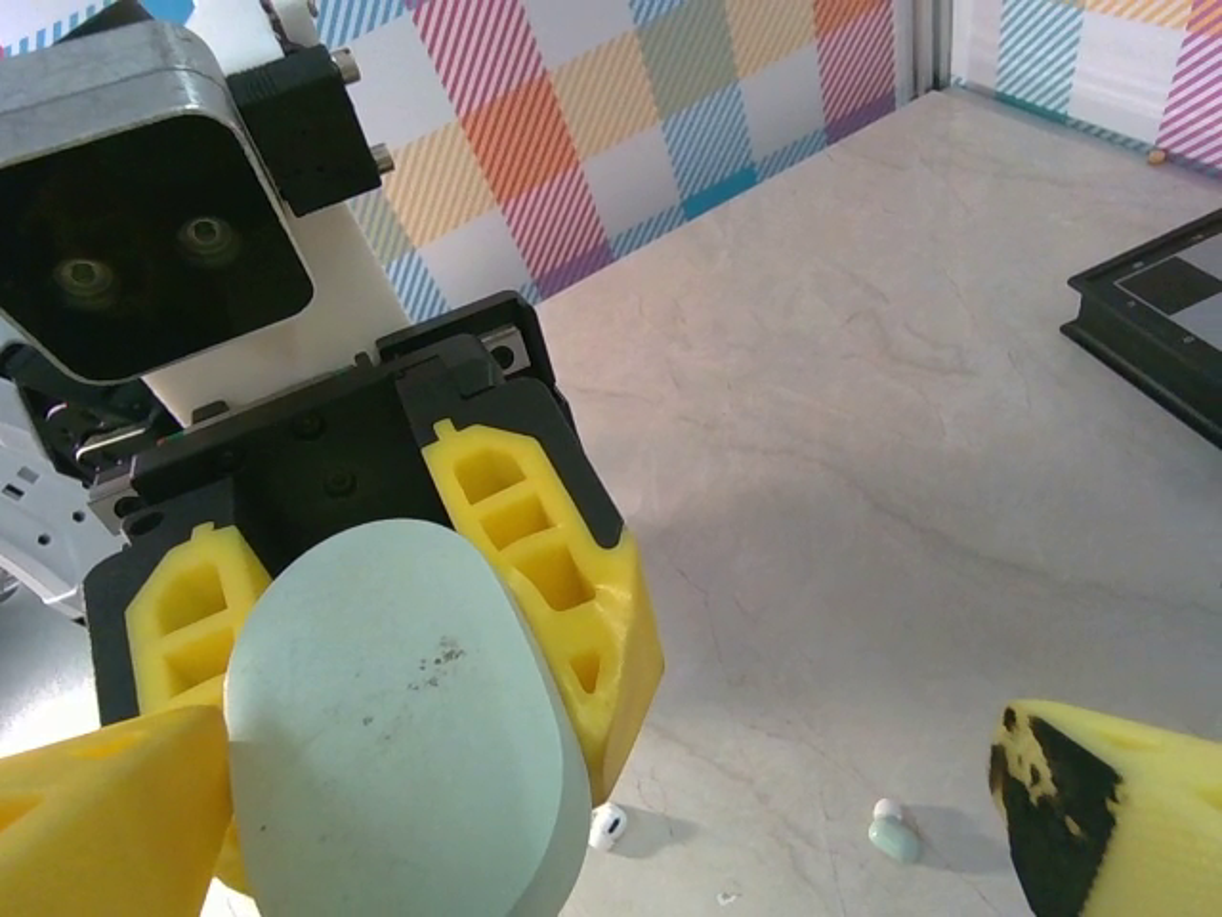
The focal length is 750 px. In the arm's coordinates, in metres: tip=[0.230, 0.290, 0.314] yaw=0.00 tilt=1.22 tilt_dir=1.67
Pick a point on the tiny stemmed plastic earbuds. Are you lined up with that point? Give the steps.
Tiny stemmed plastic earbuds: at (892, 828)
Spot straight below the gripper: (614, 744)
Offset right in the image: about 0.052 m
Offset up in the image: about 0.071 m, after correcting for the viewing angle (in raw pixels, the point is below the landing spot)
Image right, in the arm's axes = (cos(yaw), sin(yaw)) = (cos(0.00), sin(0.00)) = (1.000, 0.000)
Image up, in the arm's axes = (-sin(yaw), cos(yaw)) = (0.000, 1.000)
Move = offset right * image right + offset up * image up = 0.052 * (1.000, 0.000) + 0.071 * (0.000, 1.000) = (0.052, 0.071) m
Target = tip + move = (0.230, 0.290) + (0.052, 0.071) = (0.282, 0.361) m
Distance to move = sqrt(0.052^2 + 0.071^2) = 0.088 m
Lined up (within 0.02 m)? 0.088 >= 0.02, so no
